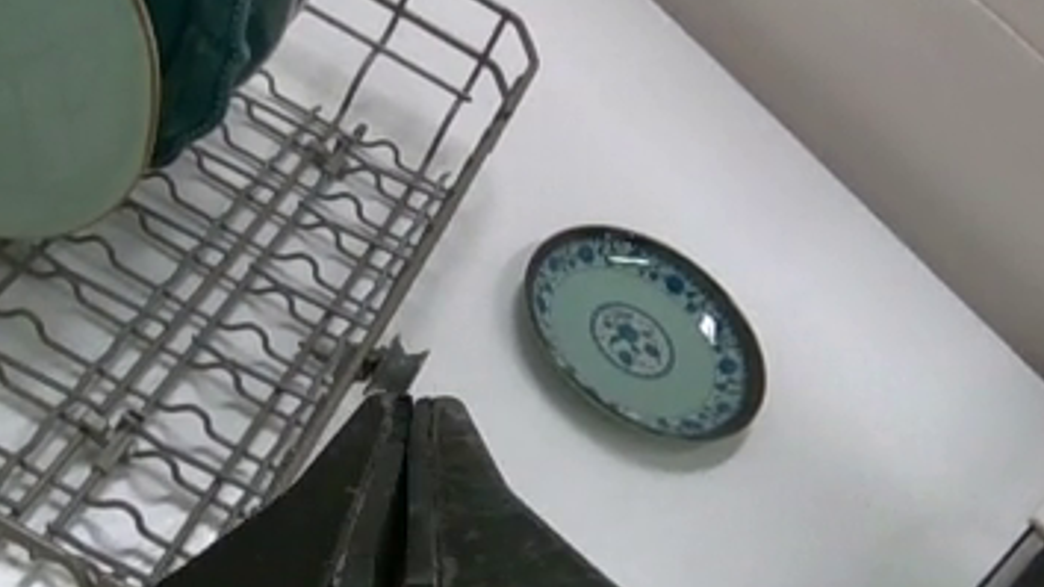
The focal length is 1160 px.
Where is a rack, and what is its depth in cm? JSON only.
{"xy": [42, 420], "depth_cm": 46.8}
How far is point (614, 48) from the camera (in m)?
0.870
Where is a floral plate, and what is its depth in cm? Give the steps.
Pixel: (632, 322)
Edge pixels: (535, 260), (758, 409)
Apparent size = sqrt((758 - 535)^2 + (409 - 260)^2) = 268 px
True size ≈ 15.0 cm
Distance = focal length * true size / apparent size = 1160 * 15.0 / 268 = 64.9 cm
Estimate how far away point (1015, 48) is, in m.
0.803
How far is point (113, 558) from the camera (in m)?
0.441
